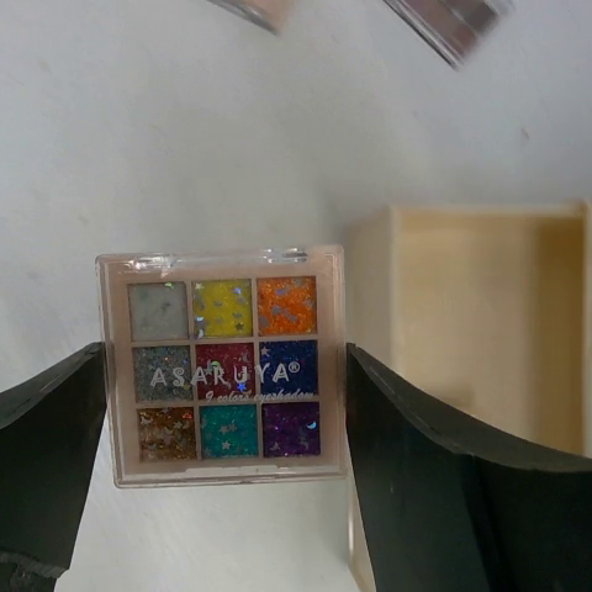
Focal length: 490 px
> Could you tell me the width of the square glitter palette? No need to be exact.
roughly 68 mm
